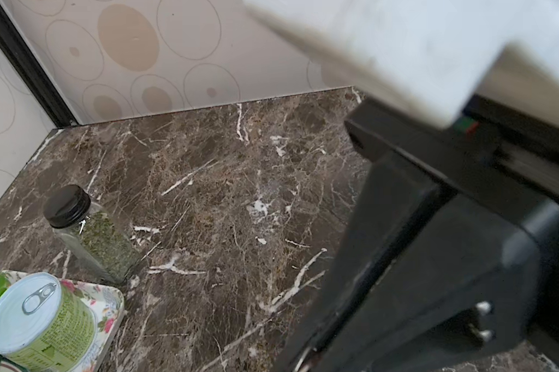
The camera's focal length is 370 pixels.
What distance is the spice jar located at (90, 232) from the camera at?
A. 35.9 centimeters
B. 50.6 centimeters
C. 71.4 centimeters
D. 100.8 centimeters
A.
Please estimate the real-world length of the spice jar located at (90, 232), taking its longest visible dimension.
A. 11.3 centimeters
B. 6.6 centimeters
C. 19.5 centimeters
A.
